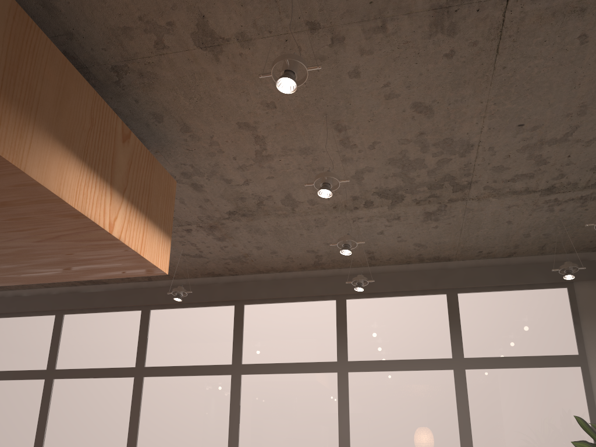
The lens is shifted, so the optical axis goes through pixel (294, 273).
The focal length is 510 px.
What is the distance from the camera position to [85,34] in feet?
7.24

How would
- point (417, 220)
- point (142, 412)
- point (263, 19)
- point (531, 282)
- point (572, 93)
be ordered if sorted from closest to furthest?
point (263, 19)
point (572, 93)
point (417, 220)
point (531, 282)
point (142, 412)

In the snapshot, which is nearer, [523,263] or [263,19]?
[263,19]

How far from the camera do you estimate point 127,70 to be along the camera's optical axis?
2.42m

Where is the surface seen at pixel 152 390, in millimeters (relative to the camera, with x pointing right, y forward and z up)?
(-1395, 5041, -1147)

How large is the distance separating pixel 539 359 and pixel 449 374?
2.47 feet

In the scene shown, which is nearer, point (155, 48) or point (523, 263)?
point (155, 48)

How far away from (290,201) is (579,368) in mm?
2793

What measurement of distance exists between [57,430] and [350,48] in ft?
15.2

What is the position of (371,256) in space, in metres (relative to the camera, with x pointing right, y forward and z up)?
(0.70, 4.71, 0.15)

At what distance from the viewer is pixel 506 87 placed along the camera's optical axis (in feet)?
8.22

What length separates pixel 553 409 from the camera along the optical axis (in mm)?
4215

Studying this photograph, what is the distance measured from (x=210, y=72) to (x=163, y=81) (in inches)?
9.9

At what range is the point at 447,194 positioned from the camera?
3549 mm

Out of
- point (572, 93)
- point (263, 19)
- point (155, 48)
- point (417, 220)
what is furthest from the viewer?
point (417, 220)

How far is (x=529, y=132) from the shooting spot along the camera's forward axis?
9.38 feet

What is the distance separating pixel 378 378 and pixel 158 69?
3215 millimetres

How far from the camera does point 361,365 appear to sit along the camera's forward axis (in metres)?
4.66

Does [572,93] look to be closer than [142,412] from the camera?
Yes

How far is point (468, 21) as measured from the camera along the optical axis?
2.13m

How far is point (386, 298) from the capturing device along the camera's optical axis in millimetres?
4819

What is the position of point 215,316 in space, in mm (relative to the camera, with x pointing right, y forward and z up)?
(-788, 5145, -430)

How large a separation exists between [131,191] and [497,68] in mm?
1824
